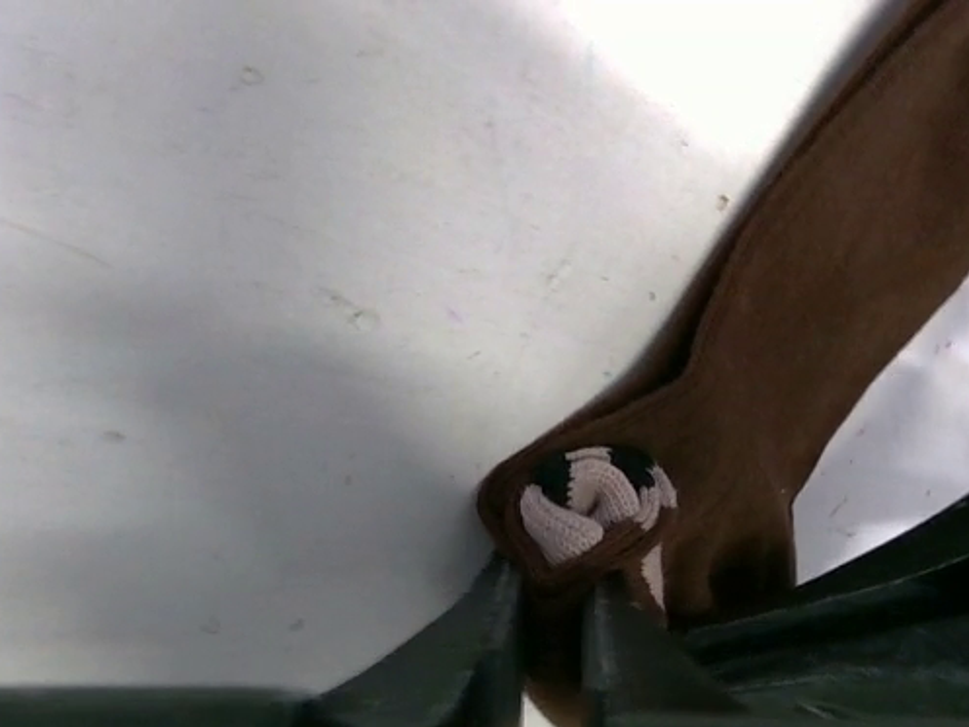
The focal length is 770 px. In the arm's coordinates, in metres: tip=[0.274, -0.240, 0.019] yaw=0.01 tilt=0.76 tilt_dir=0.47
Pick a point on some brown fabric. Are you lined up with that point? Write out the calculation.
Brown fabric: pixel (888, 203)
Spot straight below the gripper: (525, 534)
Error right in the picture ≈ 0.100 m
Error up in the picture ≈ 0.053 m
Picture right, in the arm's axes = (cos(yaw), sin(yaw)) = (cos(0.01), sin(0.01)) = (1.000, 0.010)
Picture up, in the arm's axes = (-sin(yaw), cos(yaw)) = (-0.010, 1.000)
Move = error right × picture right + error up × picture up = 0.100 × (1.000, 0.010) + 0.053 × (-0.010, 1.000) = (0.099, 0.054) m
Goal = tip + move = (0.274, -0.240) + (0.099, 0.054) = (0.373, -0.186) m
Length of the move = √(0.099² + 0.054²) = 0.113 m
Lined up (within 0.02 m)? 0.113 ≥ 0.02, so no
